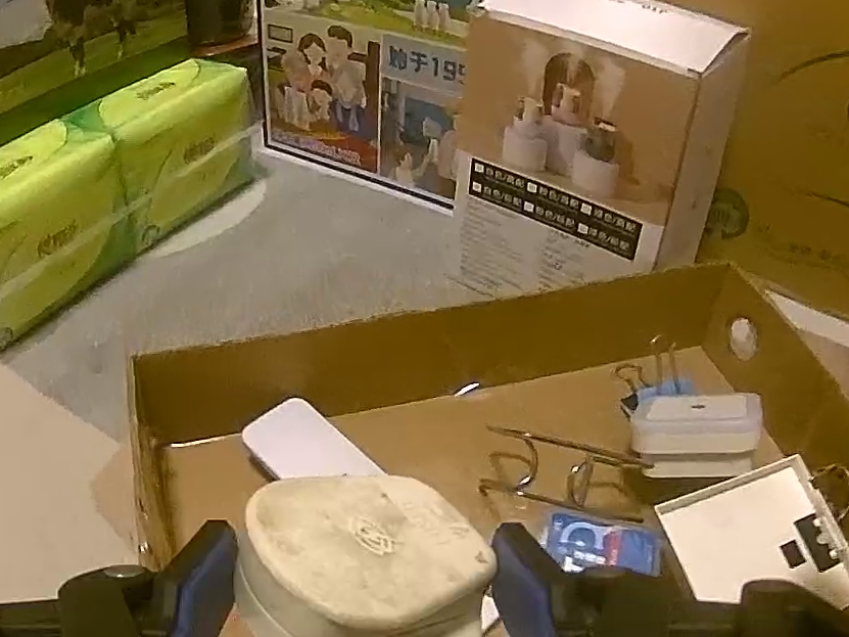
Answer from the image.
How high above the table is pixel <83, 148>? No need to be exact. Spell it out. four inches
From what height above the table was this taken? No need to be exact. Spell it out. eleven inches
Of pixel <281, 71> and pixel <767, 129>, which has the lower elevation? pixel <281, 71>
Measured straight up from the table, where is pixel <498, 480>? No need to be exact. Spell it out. zero inches
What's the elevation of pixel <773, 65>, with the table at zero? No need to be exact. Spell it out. six inches
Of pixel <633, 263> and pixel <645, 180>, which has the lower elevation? pixel <633, 263>
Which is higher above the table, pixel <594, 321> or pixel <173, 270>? pixel <594, 321>
